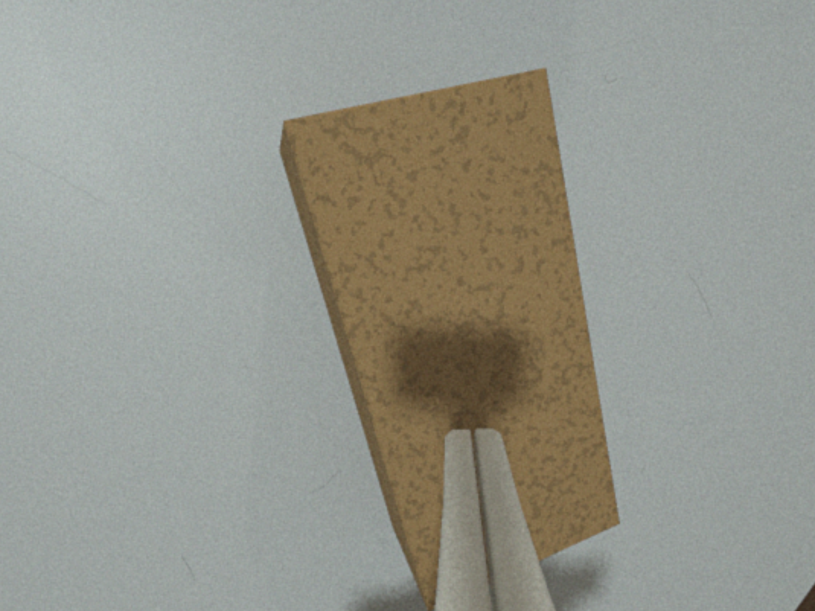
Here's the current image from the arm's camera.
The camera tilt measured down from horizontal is 73°.
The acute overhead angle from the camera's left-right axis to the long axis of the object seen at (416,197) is 75°.
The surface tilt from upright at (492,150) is 90°.
